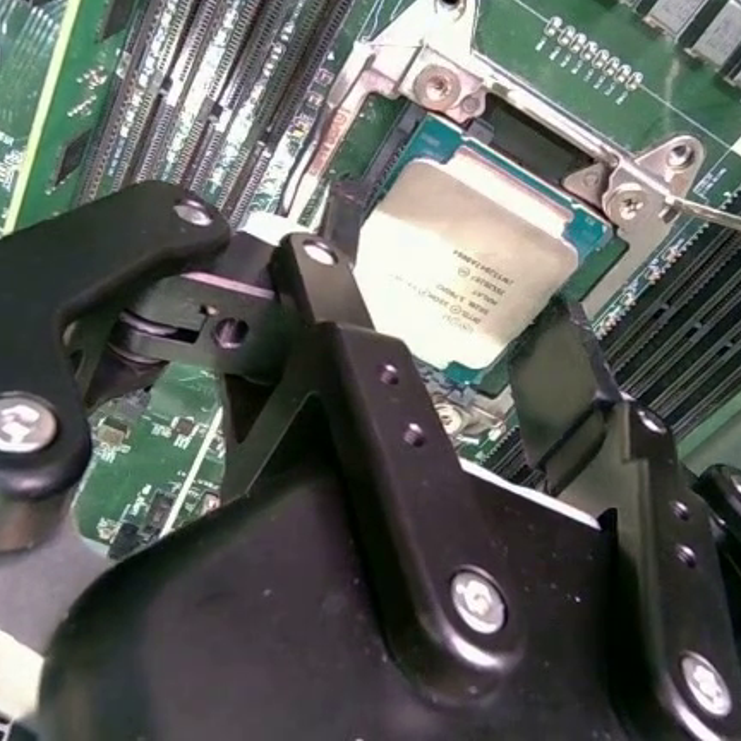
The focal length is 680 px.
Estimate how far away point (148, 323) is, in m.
0.103
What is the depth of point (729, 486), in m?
0.113
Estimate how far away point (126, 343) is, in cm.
10.2
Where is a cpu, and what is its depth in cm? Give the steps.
Pixel: (463, 263)
Edges: (375, 205), (545, 305)
Apparent size = √((545 − 375)² + (305 − 205)²) = 197 px
True size ≈ 4.4 cm
Depth = focal length × true size / apparent size = 680 × 4.4 / 197 = 15.2 cm
